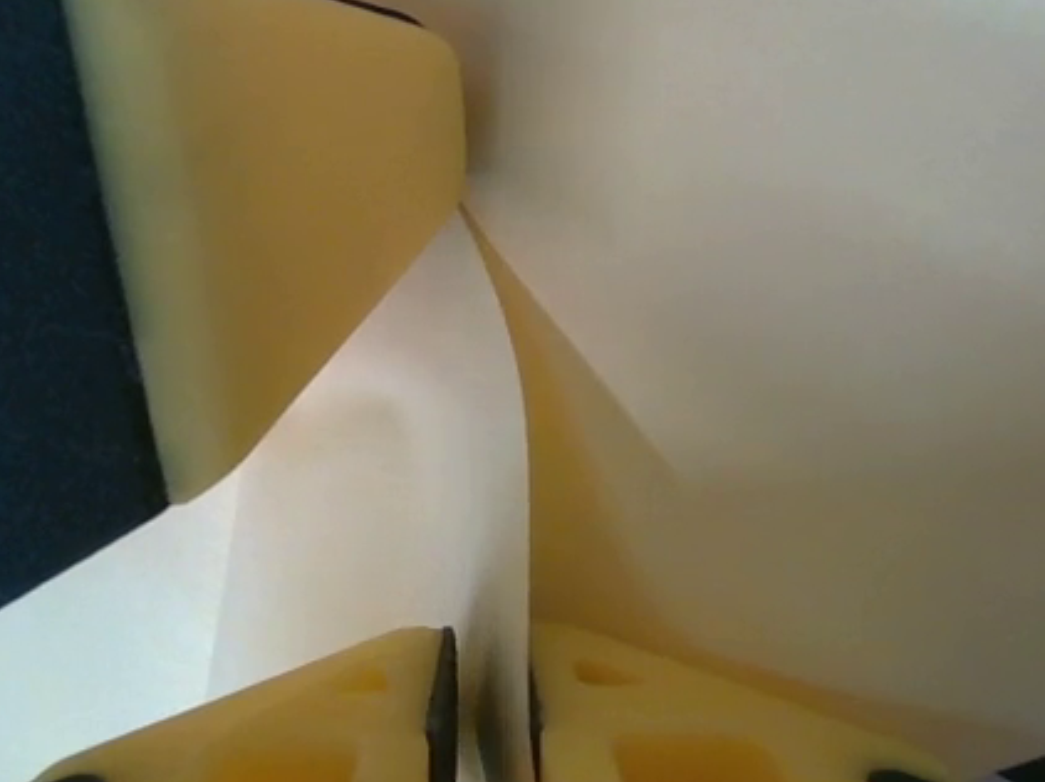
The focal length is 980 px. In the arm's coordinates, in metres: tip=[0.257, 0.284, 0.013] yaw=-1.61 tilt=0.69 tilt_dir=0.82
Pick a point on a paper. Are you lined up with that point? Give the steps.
Paper: at (910, 132)
Spot straight below the gripper: (486, 675)
Gap right in the picture ~ 0.037 m
Gap up in the picture ~ 0.047 m
Picture right, in the arm's axes = (cos(yaw), sin(yaw)) = (cos(-1.61), sin(-1.61)) = (-0.039, -0.999)
Picture up, in the arm's axes = (-sin(yaw), cos(yaw)) = (0.999, -0.039)
Move = gap right * picture right + gap up * picture up = 0.037 * (-0.039, -0.999) + 0.047 * (0.999, -0.039) = (0.046, -0.039) m
New position = tip + move = (0.257, 0.284) + (0.046, -0.039) = (0.303, 0.245) m
Length of the move = sqrt(0.046**2 + (-0.039)**2) = 0.060 m
Lined up (within 0.02 m)? 0.060 >= 0.02, so no
